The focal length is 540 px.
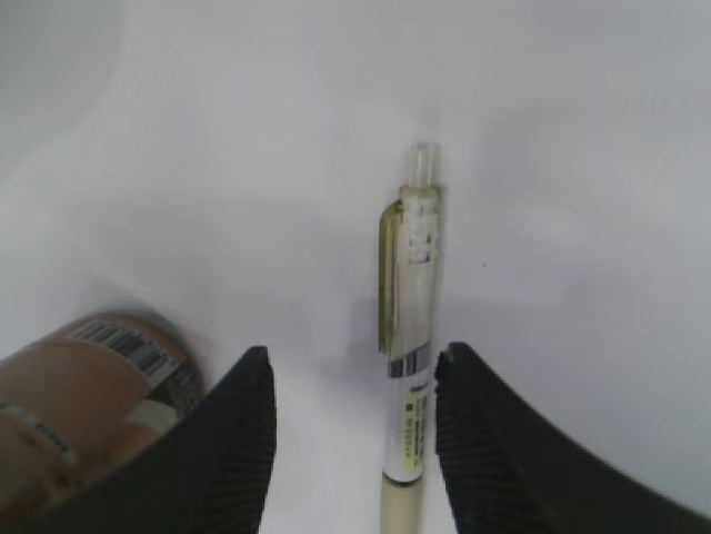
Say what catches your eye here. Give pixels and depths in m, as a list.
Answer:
- pen (410,323): 0.145 m

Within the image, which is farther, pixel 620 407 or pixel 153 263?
pixel 153 263

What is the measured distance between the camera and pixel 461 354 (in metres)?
0.11

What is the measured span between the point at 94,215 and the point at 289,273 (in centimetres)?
6.4

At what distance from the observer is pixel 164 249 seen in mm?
166

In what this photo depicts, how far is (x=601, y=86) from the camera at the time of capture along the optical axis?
0.13 m

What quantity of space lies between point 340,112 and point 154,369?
0.09m

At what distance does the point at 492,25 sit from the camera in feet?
0.43

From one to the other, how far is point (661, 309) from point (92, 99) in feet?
0.55

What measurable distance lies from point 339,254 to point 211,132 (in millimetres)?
50

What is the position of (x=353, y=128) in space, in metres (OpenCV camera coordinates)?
(-0.001, -0.031, 0.144)

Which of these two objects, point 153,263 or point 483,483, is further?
point 153,263

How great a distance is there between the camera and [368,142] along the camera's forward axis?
0.14m

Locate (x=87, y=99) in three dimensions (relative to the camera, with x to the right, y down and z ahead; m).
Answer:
(-0.079, -0.043, 0.161)

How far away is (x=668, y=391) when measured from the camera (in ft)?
0.47

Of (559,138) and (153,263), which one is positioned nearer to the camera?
(559,138)

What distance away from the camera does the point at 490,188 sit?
0.462ft

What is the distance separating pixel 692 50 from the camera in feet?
0.41
